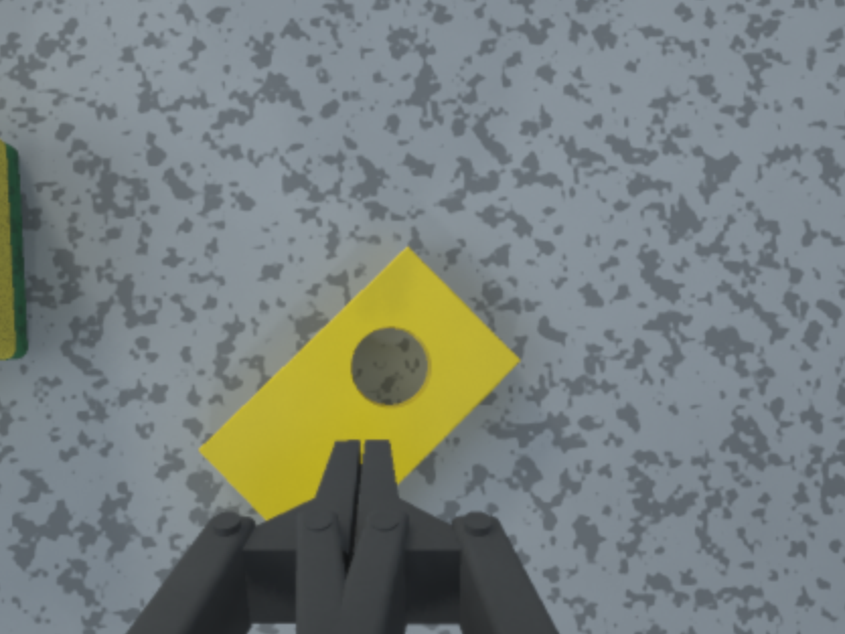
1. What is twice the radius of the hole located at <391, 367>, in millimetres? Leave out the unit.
21
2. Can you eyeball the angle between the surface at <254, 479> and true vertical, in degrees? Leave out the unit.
90
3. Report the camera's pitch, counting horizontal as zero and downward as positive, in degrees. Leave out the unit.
84
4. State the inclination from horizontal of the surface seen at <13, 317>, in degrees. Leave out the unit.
89
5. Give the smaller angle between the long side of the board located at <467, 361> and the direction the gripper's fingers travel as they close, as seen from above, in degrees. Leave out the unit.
44
